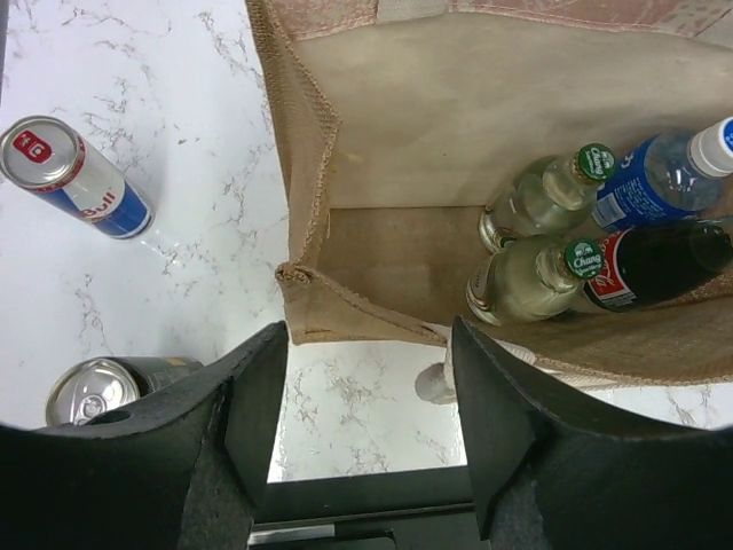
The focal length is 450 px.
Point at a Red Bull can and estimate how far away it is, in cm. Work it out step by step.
Location: (75, 178)
Edges: (59, 208), (93, 147)
Size in the image = sqrt((93 - 59)^2 + (208 - 147)^2) = 70 px
Physical size: about 5.1 cm
Distance = focal length * physical size / size in the image = 450 * 5.1 / 70 = 32.8 cm
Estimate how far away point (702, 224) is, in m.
0.259
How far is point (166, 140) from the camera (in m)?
0.443
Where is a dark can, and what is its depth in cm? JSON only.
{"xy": [109, 390], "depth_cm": 26.0}
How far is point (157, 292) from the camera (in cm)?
41.6
